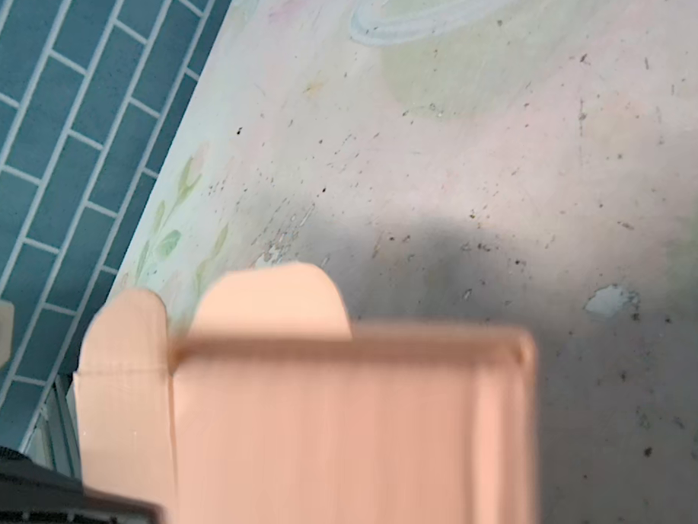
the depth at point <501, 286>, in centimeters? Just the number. 20.2
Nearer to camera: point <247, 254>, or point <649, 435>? point <649, 435>
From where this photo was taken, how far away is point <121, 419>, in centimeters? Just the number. 21.7
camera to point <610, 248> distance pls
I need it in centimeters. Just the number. 17.2
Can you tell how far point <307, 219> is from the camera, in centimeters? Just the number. 34.0
